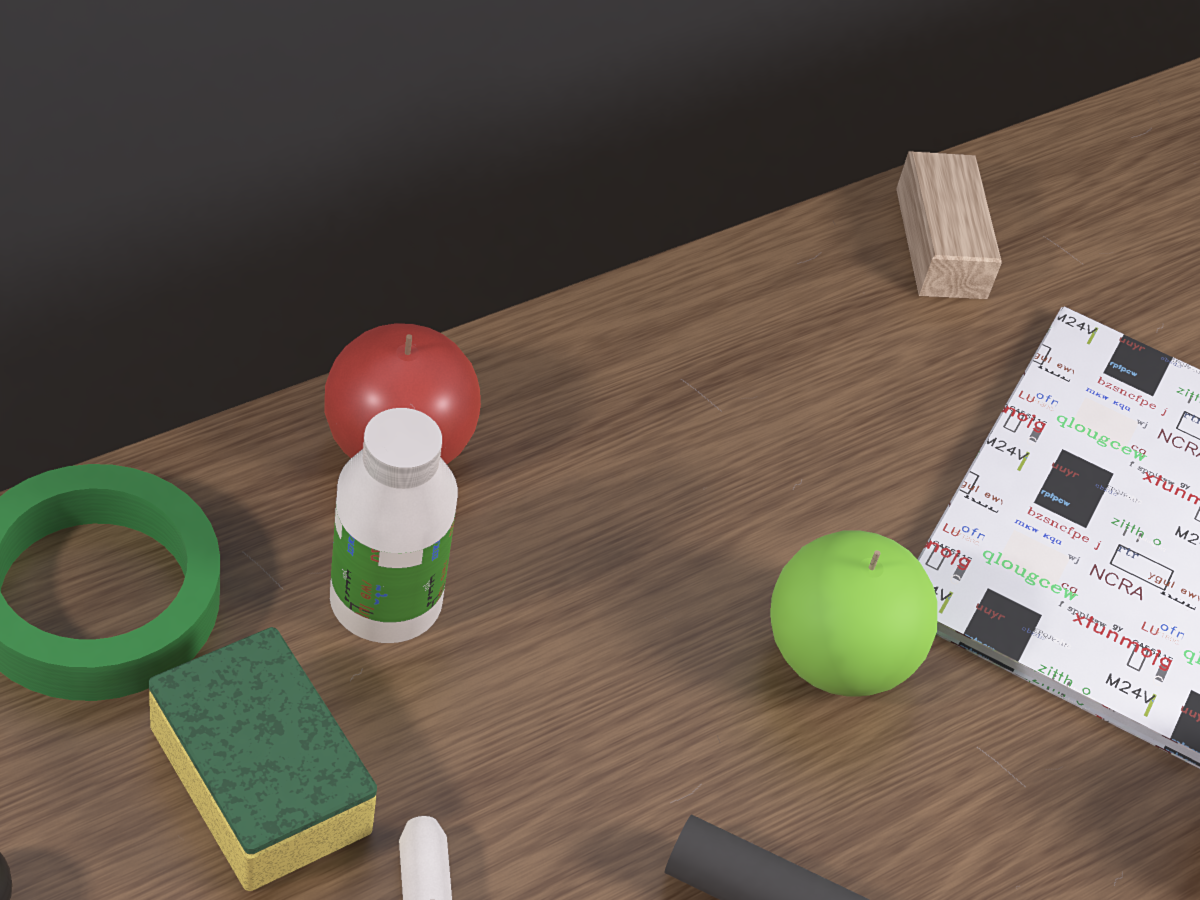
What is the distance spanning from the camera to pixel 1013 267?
3.641 ft

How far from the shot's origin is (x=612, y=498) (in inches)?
38.54

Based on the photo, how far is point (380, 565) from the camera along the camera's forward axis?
2.861ft

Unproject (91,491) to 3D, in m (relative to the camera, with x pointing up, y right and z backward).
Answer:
(-0.017, -0.212, -0.915)

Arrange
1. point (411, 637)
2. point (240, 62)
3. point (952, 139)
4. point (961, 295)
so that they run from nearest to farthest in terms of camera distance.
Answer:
point (411, 637) → point (961, 295) → point (240, 62) → point (952, 139)

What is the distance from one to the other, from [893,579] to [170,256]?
584 mm

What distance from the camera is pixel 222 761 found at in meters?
0.827

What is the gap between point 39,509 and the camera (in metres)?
0.908

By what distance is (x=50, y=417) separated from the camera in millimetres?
1353

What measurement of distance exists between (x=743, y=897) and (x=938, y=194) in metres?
0.408

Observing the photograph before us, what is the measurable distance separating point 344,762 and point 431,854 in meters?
0.048

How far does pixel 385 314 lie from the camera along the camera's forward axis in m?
1.465

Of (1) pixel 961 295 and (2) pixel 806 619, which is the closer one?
(2) pixel 806 619

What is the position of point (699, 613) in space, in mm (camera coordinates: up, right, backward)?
(-70, 43, -945)

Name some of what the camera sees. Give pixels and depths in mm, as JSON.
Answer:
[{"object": "block", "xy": [948, 225], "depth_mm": 1080}]

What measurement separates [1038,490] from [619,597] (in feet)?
0.677

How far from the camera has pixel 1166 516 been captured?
39.56 inches
